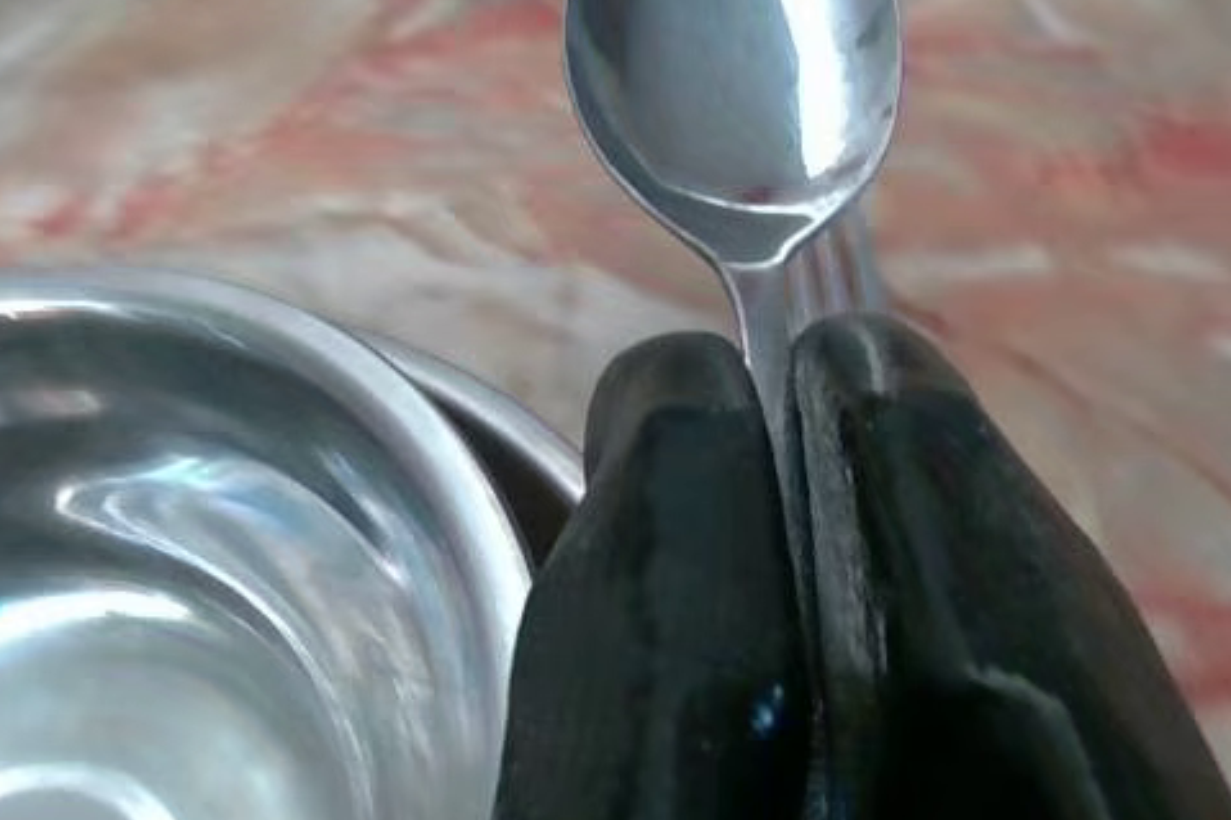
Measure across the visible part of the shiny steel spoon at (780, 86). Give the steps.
Actual span ≈ 4.1 cm
Endpoints: (625, 186), (898, 11)
Span in the image = √((898 − 625)² + (186 − 11)²) = 324 px
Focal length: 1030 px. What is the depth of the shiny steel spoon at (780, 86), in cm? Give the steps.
Depth = focal length × actual span / span in the image = 1030 × 4.1 / 324 = 13.0 cm
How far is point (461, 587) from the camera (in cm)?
10.7
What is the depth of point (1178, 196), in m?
0.228
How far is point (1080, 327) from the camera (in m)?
0.200
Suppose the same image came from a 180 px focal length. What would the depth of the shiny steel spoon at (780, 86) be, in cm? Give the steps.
Depth = focal length × actual span / span in the image = 180 × 4.1 / 324 = 2.3 cm
